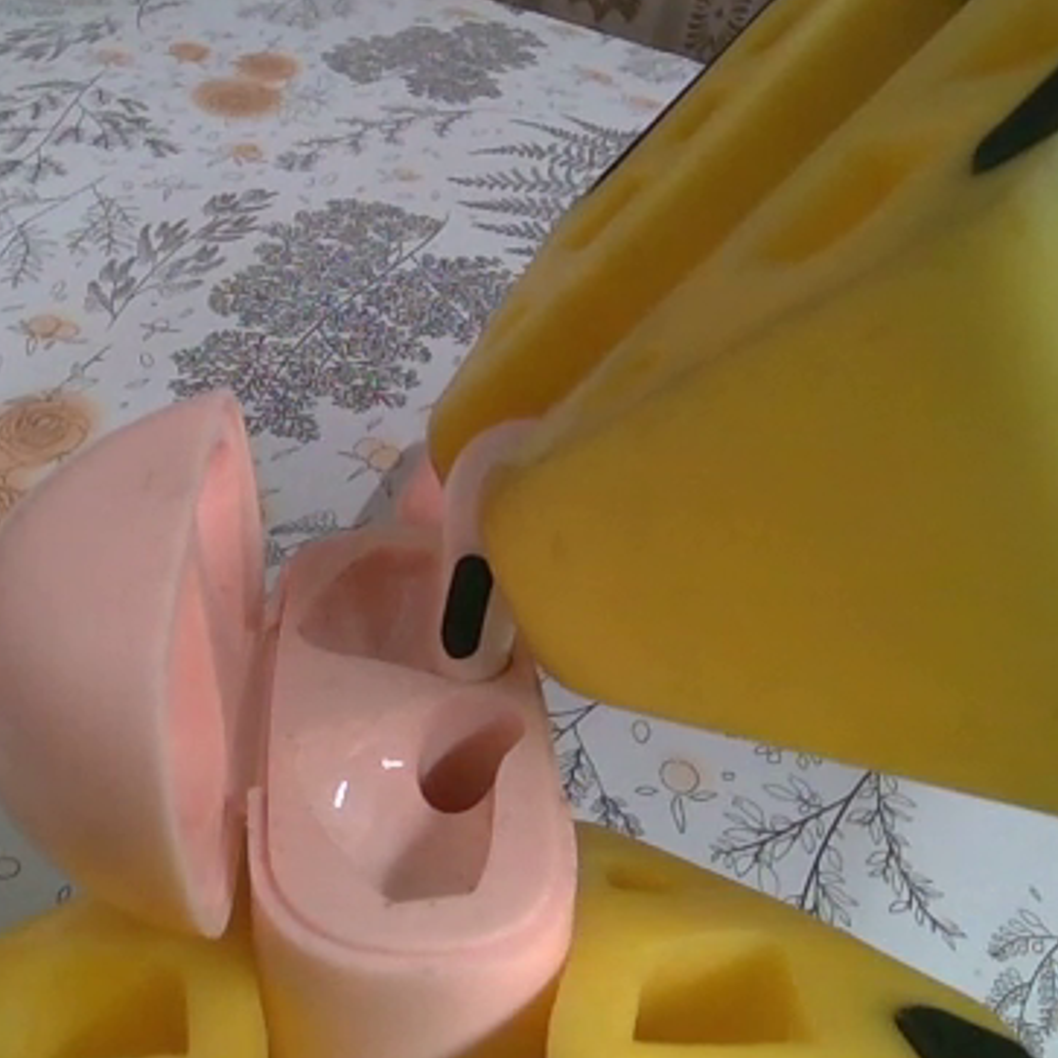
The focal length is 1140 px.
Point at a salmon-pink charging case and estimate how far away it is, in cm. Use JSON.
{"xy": [176, 733], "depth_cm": 6.1}
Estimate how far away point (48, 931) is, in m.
0.072
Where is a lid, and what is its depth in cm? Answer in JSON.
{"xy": [112, 625], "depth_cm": 6.2}
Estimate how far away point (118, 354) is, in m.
0.357
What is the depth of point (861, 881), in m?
0.243
